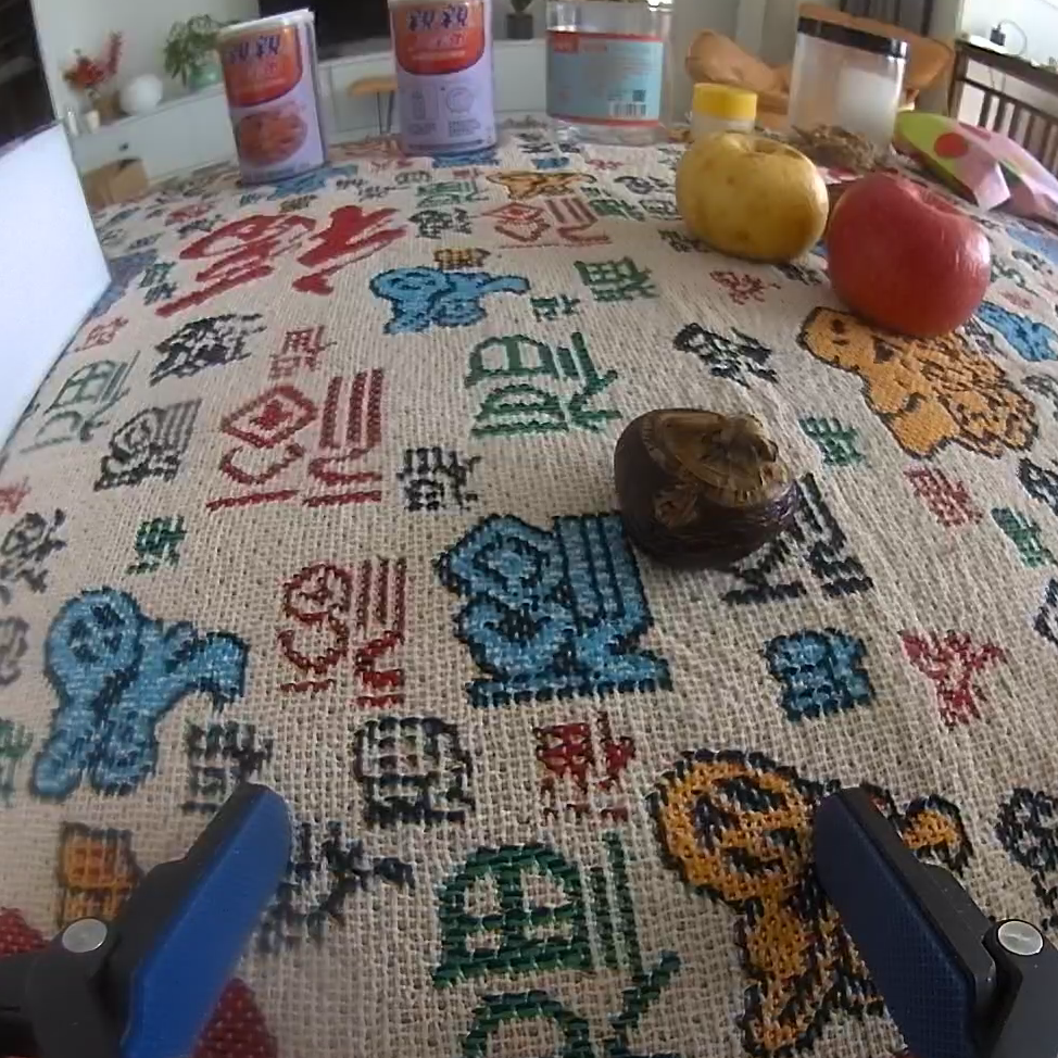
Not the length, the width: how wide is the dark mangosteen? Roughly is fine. Close to 4 cm.
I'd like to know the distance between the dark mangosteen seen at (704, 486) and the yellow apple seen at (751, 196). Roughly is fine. Roughly 17 cm.
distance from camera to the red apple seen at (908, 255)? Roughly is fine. Roughly 19 cm from the viewpoint.
